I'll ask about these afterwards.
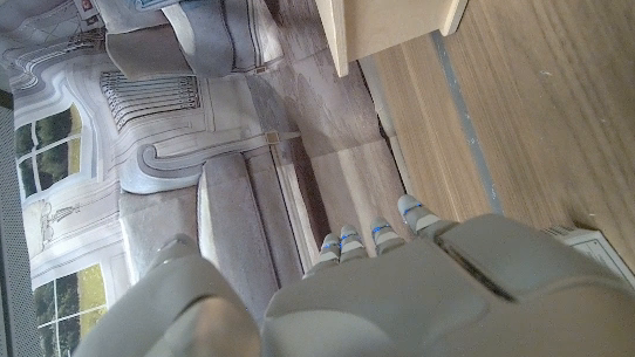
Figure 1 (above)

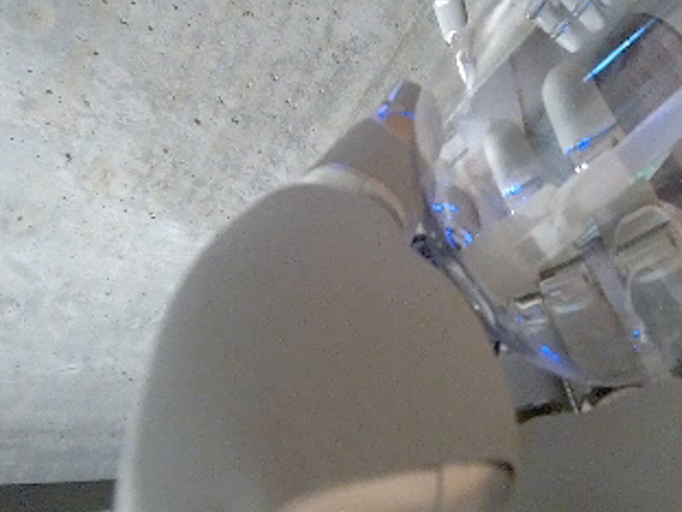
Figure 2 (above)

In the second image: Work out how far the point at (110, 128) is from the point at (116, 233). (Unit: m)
roughly 0.189 metres
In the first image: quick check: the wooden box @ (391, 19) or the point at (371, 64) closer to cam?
That's the wooden box @ (391, 19).
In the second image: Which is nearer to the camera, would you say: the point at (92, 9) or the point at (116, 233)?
The point at (92, 9), I think.
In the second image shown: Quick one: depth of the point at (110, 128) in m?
I'd say 0.870 metres.
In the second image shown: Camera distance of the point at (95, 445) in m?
Its depth is about 1.312 metres.
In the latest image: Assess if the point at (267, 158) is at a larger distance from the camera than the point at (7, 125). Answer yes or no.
Yes.
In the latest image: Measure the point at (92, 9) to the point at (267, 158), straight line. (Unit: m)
Best guess: 0.305 metres.
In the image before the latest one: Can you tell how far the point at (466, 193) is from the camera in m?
Roughly 0.313 metres.
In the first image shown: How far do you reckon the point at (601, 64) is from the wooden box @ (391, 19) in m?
Roughly 0.137 metres.
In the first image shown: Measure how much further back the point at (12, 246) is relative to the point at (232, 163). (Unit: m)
Something like 0.513 metres.
